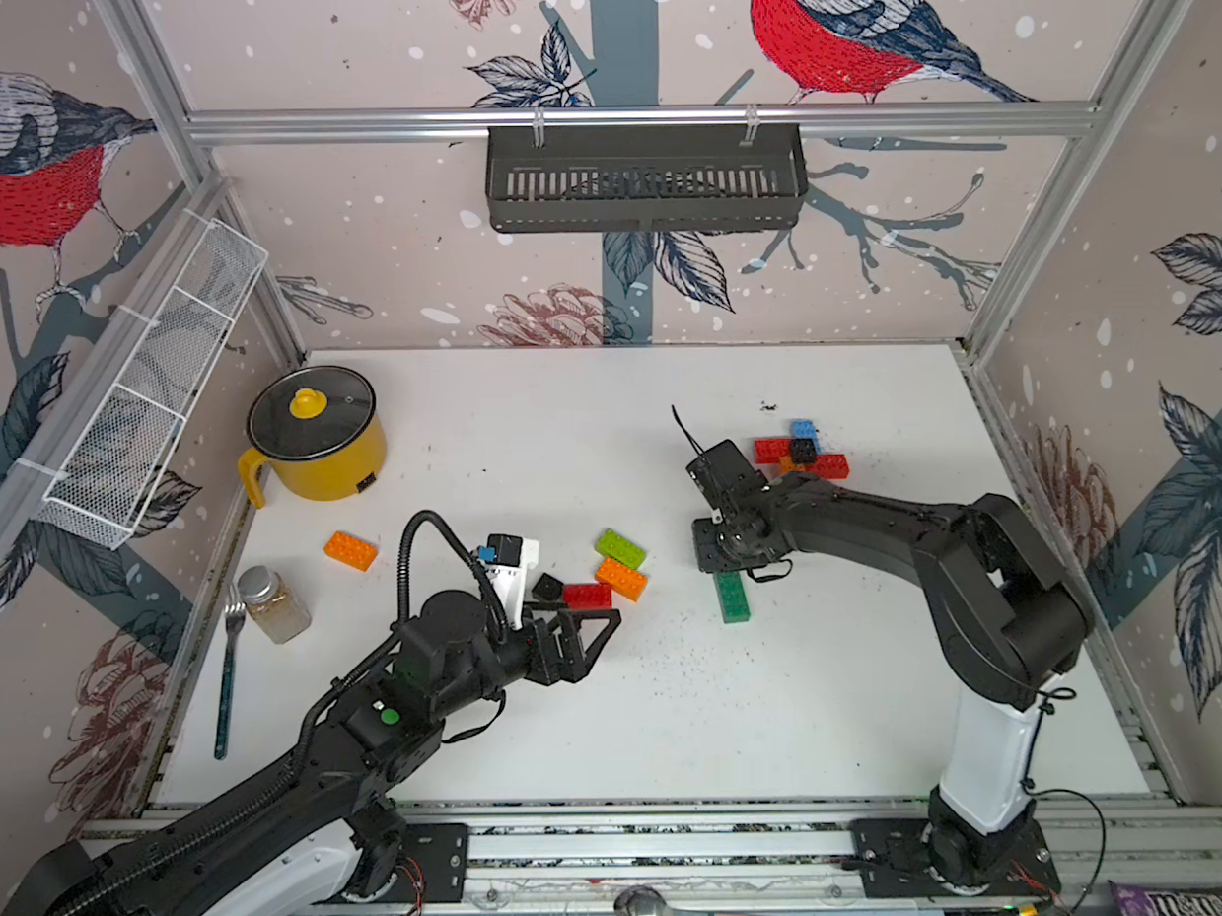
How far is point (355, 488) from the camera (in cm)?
103.4
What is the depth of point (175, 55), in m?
0.889
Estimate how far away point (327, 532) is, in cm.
100.5
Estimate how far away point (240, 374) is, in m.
1.139
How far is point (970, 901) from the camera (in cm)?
72.9
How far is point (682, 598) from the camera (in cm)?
94.1
